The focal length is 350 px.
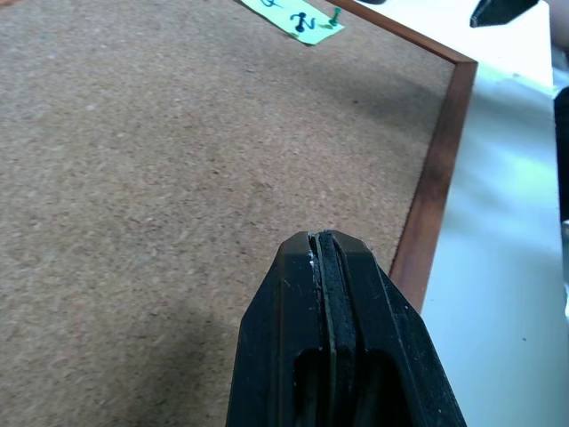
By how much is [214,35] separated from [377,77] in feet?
0.380

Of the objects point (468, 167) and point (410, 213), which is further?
point (468, 167)

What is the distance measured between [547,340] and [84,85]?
10.24 inches

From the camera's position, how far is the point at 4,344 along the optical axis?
11.2 centimetres

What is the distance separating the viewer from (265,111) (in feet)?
0.672

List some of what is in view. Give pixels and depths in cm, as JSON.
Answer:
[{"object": "green pushpin", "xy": [337, 13], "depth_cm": 27.6}]

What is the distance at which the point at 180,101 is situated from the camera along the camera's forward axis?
0.193 metres

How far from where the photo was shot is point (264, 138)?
19.2cm

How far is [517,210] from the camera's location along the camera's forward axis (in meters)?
0.201

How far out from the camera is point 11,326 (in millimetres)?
115

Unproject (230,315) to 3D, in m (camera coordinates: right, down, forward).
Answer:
(-0.021, 0.039, 0.134)

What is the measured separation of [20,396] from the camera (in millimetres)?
106

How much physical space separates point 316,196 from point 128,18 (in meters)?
0.171

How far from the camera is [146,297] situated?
0.427ft

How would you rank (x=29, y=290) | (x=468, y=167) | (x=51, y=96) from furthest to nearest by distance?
(x=468, y=167), (x=51, y=96), (x=29, y=290)

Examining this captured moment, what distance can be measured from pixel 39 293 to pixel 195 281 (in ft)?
0.177

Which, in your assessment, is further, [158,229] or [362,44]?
[362,44]

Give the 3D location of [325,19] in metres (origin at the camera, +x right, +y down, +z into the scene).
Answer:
(0.032, -0.155, 0.275)
